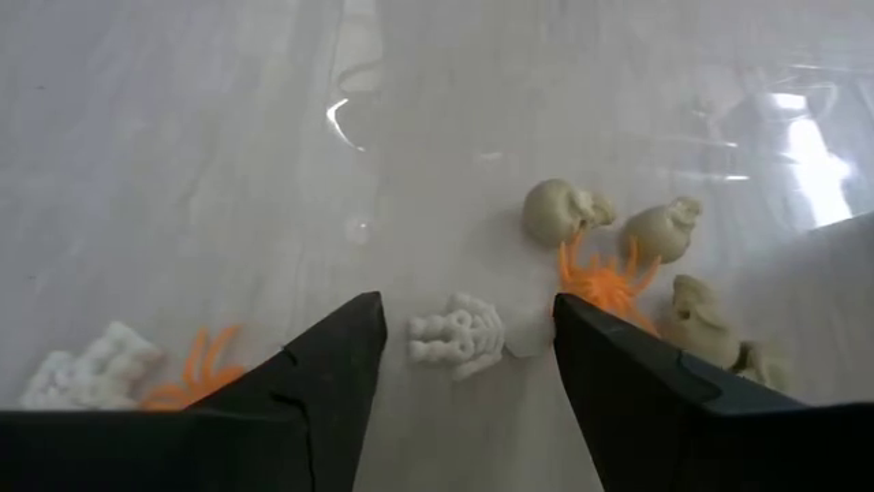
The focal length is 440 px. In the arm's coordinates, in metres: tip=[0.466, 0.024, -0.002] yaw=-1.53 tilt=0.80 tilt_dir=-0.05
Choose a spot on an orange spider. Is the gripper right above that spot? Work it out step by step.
Orange spider: at (171, 397)
Going straight down, the gripper lands at: (478, 319)
Gap right in the picture ≈ -0.066 m
Gap up in the picture ≈ -0.019 m
Picture right, in the arm's axes = (cos(yaw), sin(yaw)) = (cos(-1.53), sin(-1.53)) = (0.041, -0.999)
Picture up, in the arm's axes = (-sin(yaw), cos(yaw)) = (0.999, 0.041)
Move = gap right × picture right + gap up × picture up = -0.066 × (0.041, -0.999) + (-0.019) × (0.999, 0.041) = (-0.022, 0.065) m
Target = tip + move = (0.466, 0.024) + (-0.022, 0.065) = (0.444, 0.089) m
Distance to move = √((-0.022)² + 0.065²) = 0.069 m
Lined up (within 0.02 m)? 0.069 ≥ 0.02, so no
